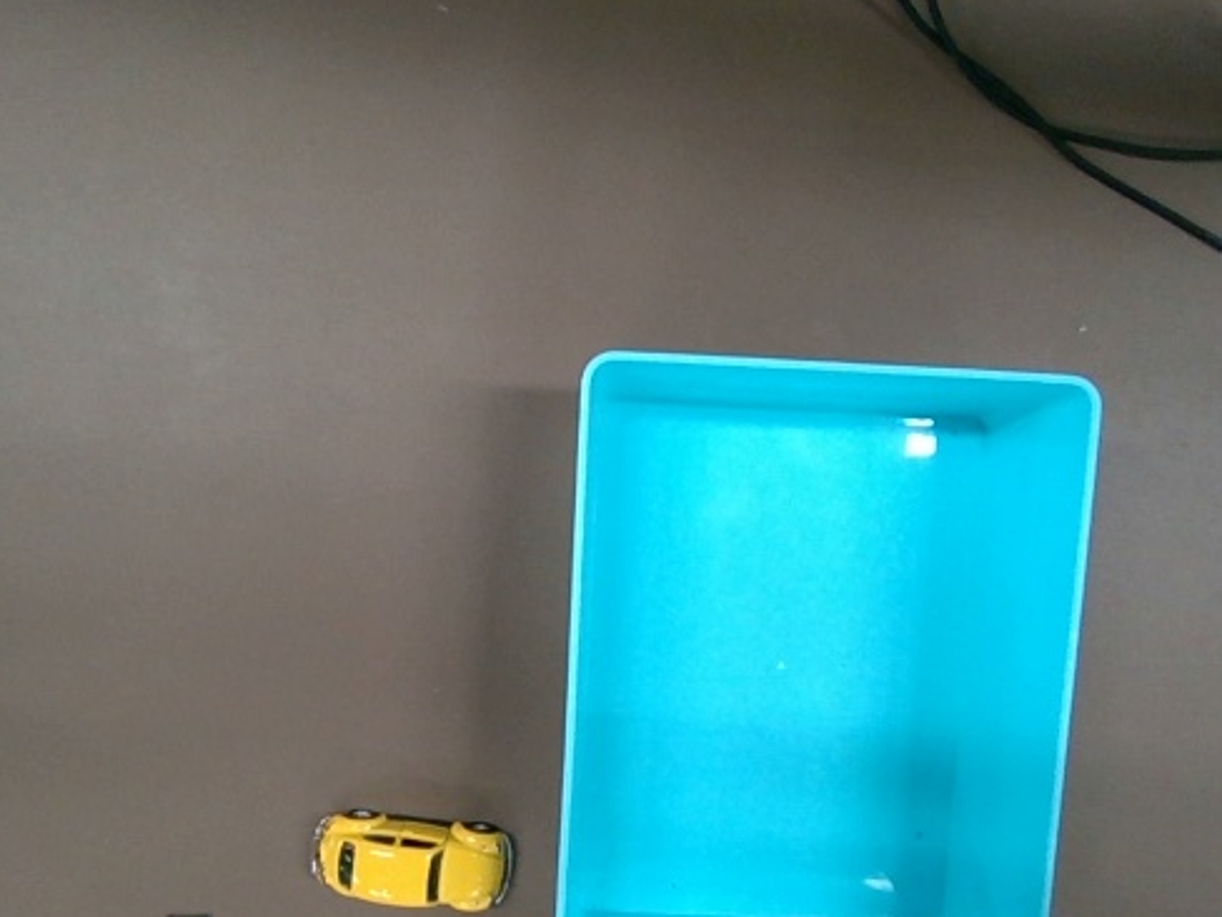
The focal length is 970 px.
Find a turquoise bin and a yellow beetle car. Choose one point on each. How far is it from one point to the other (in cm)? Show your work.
Turquoise bin: pixel (830, 564), depth ≈ 55.3 cm
Yellow beetle car: pixel (379, 858), depth ≈ 53.9 cm
Gap in the image plane ≈ 30.2 cm
Depth gap = 55.3 - 53.9 = 1.4 cm
Distance = sqrt(gap in the image plane^2 + depth gap^2) = sqrt(30.2^2 + 1.4^2) = 30.2 cm
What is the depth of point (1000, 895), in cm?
49.9
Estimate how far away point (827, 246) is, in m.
0.54
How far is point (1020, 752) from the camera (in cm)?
48.7
